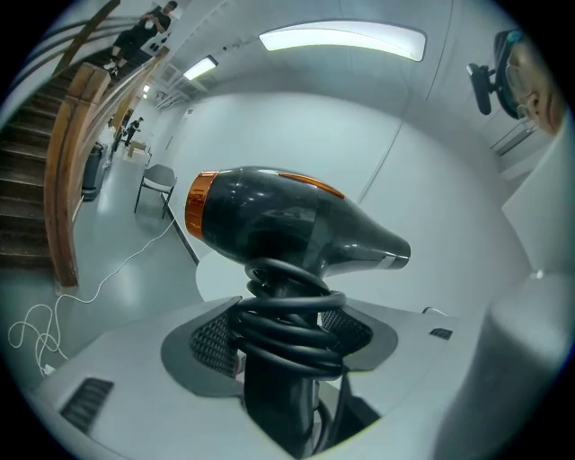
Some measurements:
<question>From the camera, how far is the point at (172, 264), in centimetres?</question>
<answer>Approximately 125.3 cm.</answer>
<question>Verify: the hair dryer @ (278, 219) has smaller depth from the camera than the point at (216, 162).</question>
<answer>Yes.</answer>
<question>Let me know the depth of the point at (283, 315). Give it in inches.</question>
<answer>Approximately 3.3 in.</answer>
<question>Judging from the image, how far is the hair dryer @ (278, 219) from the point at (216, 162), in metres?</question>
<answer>Approximately 1.727 m.</answer>
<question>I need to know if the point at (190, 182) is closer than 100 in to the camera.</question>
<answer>Yes.</answer>
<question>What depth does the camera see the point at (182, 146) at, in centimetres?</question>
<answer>Approximately 194.0 cm.</answer>
